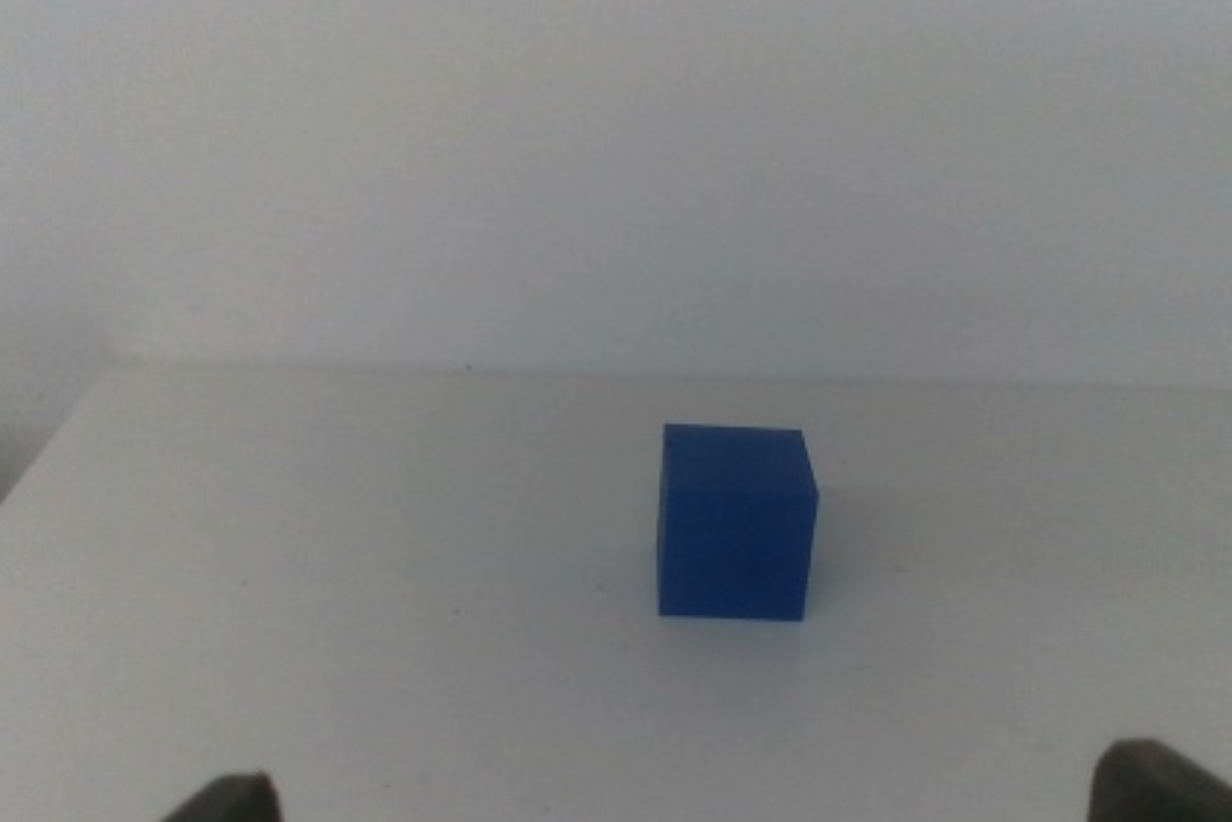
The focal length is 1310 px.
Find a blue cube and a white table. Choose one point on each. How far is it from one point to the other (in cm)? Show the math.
Blue cube: pixel (739, 518), depth ≈ 43.9 cm
White table: pixel (309, 663), depth ≈ 43.3 cm
Offset across the image ≈ 15.0 cm
Depth offset = 43.9 − 43.3 = 0.6 cm
Total distance = √(offset across the image² + depth offset²) = √(15.0² + 0.6²) = 15.0 cm
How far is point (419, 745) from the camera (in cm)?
39.8
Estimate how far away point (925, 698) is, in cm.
42.6
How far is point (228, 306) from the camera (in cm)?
63.1
